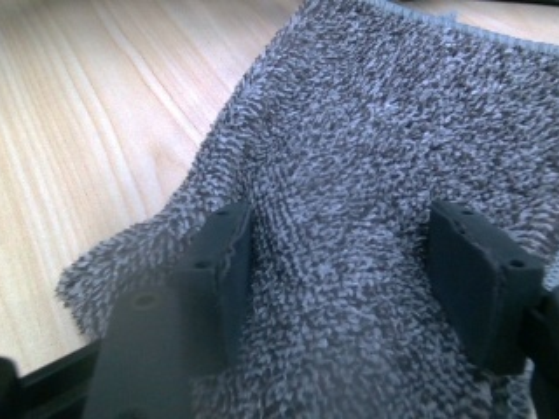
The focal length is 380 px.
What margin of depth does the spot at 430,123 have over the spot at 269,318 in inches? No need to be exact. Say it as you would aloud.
one inch

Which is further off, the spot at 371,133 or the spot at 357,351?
the spot at 371,133

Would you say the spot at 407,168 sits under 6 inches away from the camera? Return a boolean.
true

